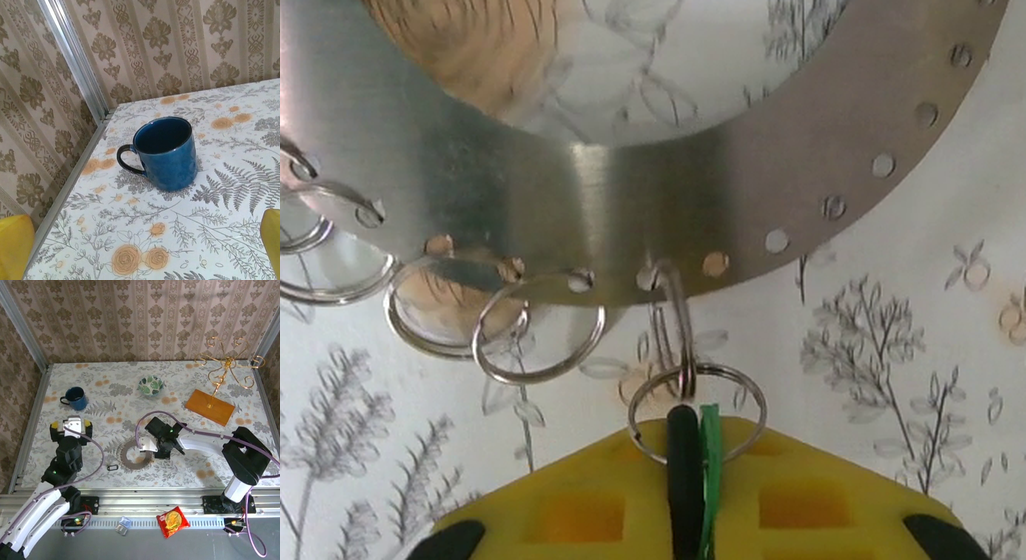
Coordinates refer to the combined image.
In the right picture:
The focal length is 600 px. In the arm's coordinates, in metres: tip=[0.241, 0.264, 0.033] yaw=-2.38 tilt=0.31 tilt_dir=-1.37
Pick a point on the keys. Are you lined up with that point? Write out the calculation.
Keys: pixel (706, 499)
Where the gripper would land: (671, 392)
Offset right in the image ~ -0.003 m
Offset up in the image ~ 0.008 m (as if seen from straight overhead; perspective puts the point's pixel below the landing spot)
Image right, in the arm's axes = (cos(yaw), sin(yaw)) = (cos(-2.38), sin(-2.38)) = (-0.724, -0.690)
Image up, in the arm's axes = (-sin(yaw), cos(yaw)) = (0.690, -0.724)
Move = offset right * image right + offset up * image up = -0.003 * (-0.724, -0.690) + 0.008 * (0.690, -0.724) = (0.008, -0.004) m
Goal = tip + move = (0.241, 0.264) + (0.008, -0.004) = (0.249, 0.260) m
Length of the move = sqrt(0.008**2 + (-0.004)**2) = 0.009 m
Lined up (within 0.02 m)? 0.009 < 0.02, so yes
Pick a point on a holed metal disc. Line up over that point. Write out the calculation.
Holed metal disc: pixel (573, 206)
Where the gripper would land: (671, 392)
Offset right in the image ~ -0.016 m
Offset up in the image ~ 0.036 m
Image right, in the arm's axes = (cos(yaw), sin(yaw)) = (cos(-2.38), sin(-2.38)) = (-0.724, -0.690)
Image up, in the arm's axes = (-sin(yaw), cos(yaw)) = (0.690, -0.724)
Move = offset right * image right + offset up * image up = -0.016 * (-0.724, -0.690) + 0.036 * (0.690, -0.724) = (0.036, -0.015) m
Goal = tip + move = (0.241, 0.264) + (0.036, -0.015) = (0.277, 0.249) m
Length of the move = sqrt(0.036**2 + (-0.015)**2) = 0.039 m
Lined up before moving (within 0.02 m)? 0.039 >= 0.02, so no
